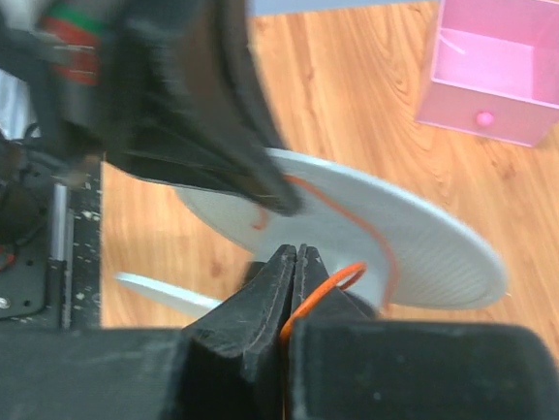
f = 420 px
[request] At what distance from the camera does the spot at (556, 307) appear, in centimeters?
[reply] 40.8 cm
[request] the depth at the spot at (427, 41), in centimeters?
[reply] 53.5 cm
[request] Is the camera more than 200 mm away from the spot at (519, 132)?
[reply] yes
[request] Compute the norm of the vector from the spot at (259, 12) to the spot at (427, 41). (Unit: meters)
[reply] 0.237 m
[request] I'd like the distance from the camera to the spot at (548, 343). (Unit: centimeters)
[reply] 39.5 cm
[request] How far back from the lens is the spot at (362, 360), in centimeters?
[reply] 3.2 cm
